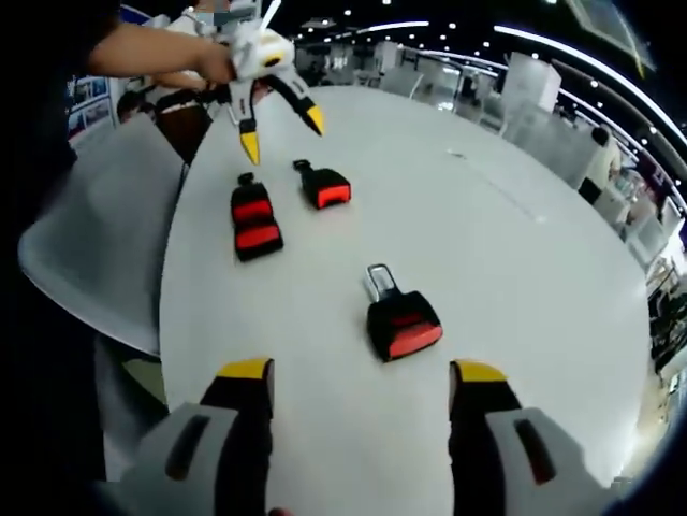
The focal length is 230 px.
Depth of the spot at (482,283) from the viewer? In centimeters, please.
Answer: 22.0 cm or so.
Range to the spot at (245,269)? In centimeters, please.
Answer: It's roughly 21.6 cm from the lens.
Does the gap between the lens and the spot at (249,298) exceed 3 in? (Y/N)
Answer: Y.
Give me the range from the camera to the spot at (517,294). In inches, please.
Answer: Approximately 8.3 in.
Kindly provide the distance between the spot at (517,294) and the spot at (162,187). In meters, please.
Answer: They're about 0.579 m apart.
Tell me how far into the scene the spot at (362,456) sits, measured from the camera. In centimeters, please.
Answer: Somewhere near 11.5 cm.
